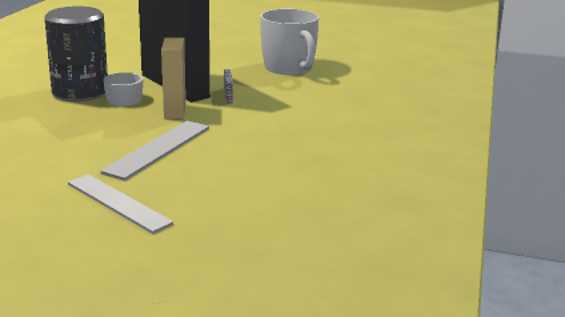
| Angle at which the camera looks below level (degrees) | 25° |
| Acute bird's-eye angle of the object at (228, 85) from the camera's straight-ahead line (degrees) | 8° |
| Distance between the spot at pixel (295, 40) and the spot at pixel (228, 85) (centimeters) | 14 centimeters |
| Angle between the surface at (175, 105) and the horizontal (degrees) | 90° |
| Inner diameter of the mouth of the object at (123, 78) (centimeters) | 4 centimeters |
